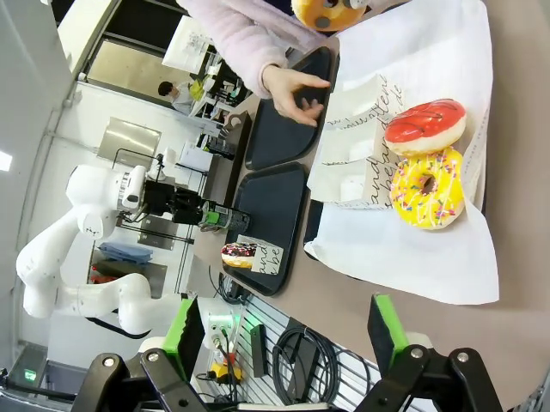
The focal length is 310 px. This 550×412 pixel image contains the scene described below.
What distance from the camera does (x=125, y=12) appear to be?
11.321 feet

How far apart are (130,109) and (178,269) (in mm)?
2222

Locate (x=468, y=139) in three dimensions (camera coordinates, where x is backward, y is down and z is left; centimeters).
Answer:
(-27.8, -7.7, -20.3)

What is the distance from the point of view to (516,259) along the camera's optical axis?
0.727ft

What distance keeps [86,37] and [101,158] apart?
1.668m

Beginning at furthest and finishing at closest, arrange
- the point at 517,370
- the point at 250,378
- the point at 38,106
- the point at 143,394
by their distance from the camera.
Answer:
the point at 38,106, the point at 250,378, the point at 517,370, the point at 143,394

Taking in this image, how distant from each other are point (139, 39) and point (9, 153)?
2343 mm

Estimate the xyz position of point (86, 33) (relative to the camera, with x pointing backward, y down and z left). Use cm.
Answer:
(-303.2, -233.6, 246.5)

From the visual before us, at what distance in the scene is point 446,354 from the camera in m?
0.257

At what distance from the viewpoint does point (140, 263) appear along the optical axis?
3.672 meters

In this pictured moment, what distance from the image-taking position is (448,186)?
266 millimetres

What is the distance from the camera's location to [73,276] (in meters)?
3.307

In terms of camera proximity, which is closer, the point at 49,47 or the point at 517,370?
the point at 517,370

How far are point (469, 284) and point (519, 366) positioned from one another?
96 mm

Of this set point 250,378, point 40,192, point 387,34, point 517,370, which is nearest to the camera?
point 517,370

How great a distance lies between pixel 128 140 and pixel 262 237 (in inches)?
146.29

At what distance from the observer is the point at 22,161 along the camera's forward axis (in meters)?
2.740

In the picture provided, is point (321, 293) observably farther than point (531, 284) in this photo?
Yes

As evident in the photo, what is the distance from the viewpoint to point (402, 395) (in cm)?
7.1

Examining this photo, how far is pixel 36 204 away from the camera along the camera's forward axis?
10.456ft

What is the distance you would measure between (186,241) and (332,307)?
367.4 cm

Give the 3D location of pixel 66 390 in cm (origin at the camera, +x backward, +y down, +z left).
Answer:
(-283.0, 225.9, 265.1)

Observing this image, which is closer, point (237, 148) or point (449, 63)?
point (449, 63)
